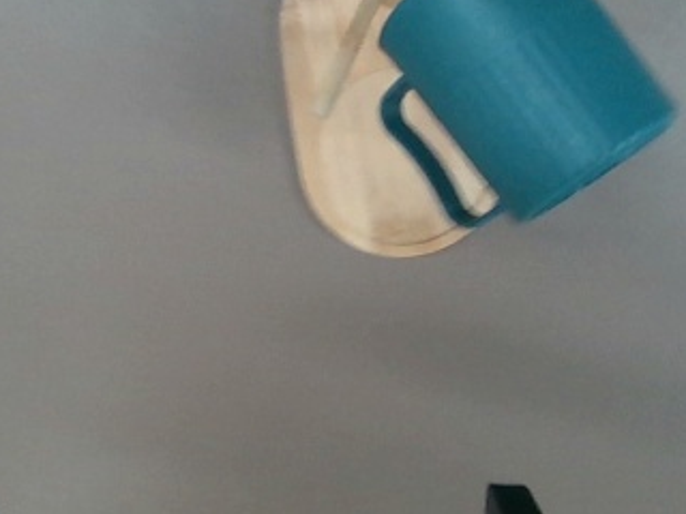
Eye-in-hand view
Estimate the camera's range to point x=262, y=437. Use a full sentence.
The depth of point x=262, y=437 is 23.8 inches.
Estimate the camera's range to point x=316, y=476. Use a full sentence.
The depth of point x=316, y=476 is 24.2 inches.
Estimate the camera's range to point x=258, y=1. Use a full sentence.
The depth of point x=258, y=1 is 20.9 inches.
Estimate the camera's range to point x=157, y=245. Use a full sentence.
The depth of point x=157, y=245 is 22.2 inches.
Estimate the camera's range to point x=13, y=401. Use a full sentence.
The depth of point x=13, y=401 is 23.0 inches.
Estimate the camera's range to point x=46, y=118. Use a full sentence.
The depth of point x=46, y=118 is 21.2 inches.
